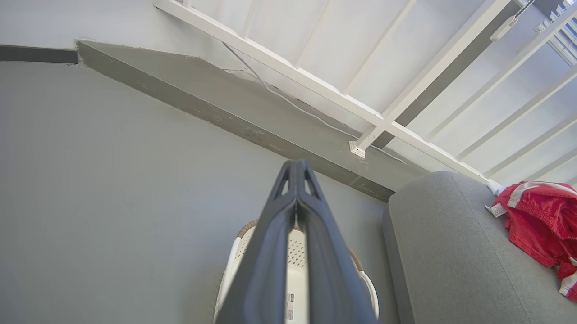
The depth of the spot at (101, 184) is 18.4 in.
Measured from the camera, the spot at (297, 270) is 20.8 in away.
Comparing the spot at (149, 222) and the spot at (447, 173), the more distant object is the spot at (447, 173).
From the viewpoint of this photo, the spot at (455, 197) is 21.5 in away.
When the spot at (431, 119) and the spot at (513, 234) are compared by distance to the camera, the closer is the spot at (513, 234).
Going straight from the spot at (447, 173) to the spot at (297, 270) covers 19.6 in.
